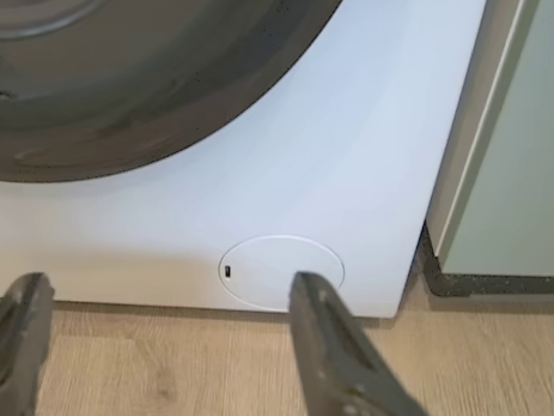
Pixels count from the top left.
Input: From where this photo was taken, how far away is the point at (314, 76)? Answer in millimeters.
Output: 401 mm
Input: From where this photo was taken, how far away is the point at (138, 86)? Answer in millimeters.
Output: 366 mm
Input: From where this photo was taken, how far away is the point at (454, 137)? Answer in millimeters.
Output: 490 mm
Input: From where this photo was taken, how far away is the point at (36, 158)? Answer in millimeters.
Output: 401 mm
Input: From where this photo was taken, how far away is the point at (513, 284)? Answer in millimeters.
Output: 594 mm
Input: From where this photo was taken, how far away is the point at (199, 17)? Answer in millimeters.
Output: 337 mm
